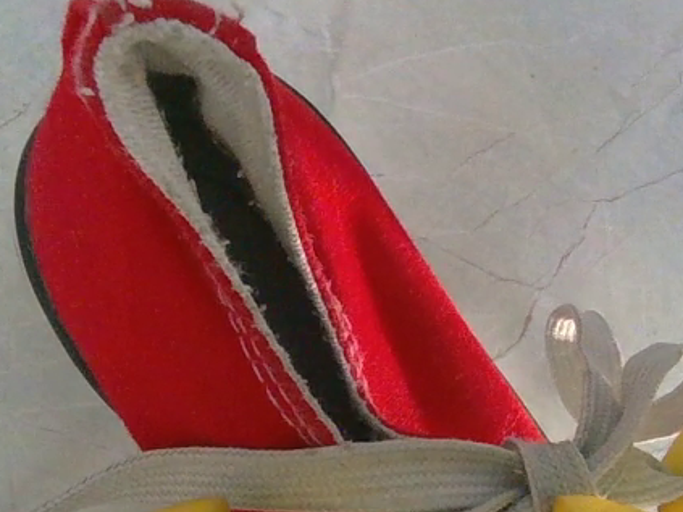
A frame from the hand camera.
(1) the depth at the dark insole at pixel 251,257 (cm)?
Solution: 8.6cm
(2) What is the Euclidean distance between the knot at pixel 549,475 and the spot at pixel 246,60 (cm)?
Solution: 7.0cm
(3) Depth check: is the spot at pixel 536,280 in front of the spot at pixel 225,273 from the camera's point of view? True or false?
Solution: False
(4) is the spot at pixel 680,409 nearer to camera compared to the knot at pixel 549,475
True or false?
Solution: False
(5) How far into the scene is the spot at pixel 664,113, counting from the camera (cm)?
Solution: 20.7cm
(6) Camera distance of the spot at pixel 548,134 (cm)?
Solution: 18.7cm
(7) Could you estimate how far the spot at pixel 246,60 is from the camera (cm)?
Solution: 7.8cm
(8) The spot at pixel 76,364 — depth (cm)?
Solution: 12.7cm
